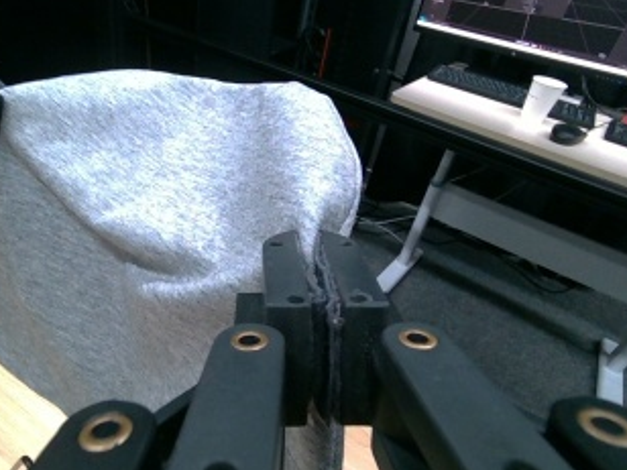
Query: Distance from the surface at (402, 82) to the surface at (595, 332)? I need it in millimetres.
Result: About 1161 millimetres.
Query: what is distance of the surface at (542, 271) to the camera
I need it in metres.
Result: About 1.951 metres.
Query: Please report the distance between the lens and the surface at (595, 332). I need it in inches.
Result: About 68.0 inches.
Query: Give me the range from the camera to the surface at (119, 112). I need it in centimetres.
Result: About 18.0 centimetres.
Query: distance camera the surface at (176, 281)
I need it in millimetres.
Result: About 160 millimetres.
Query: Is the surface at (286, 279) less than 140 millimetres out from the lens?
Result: Yep.
